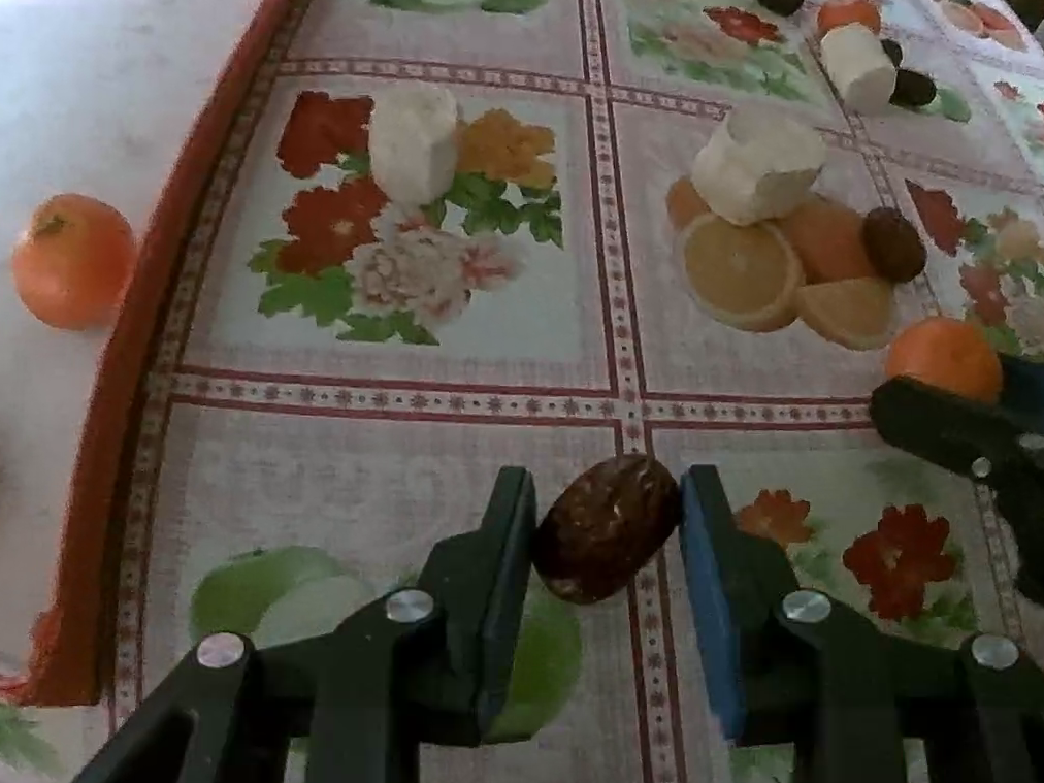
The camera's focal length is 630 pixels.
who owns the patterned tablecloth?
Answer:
there's no way to tell who owns it from the photo.
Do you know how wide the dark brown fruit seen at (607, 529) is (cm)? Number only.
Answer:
2.0
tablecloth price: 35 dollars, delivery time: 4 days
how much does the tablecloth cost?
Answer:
the tablecloth costs 35 dollars.
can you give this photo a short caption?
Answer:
gripper at work over a floral tablecloth
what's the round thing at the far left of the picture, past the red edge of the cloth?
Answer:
it's an orange citrus fruit, like a mandarin.
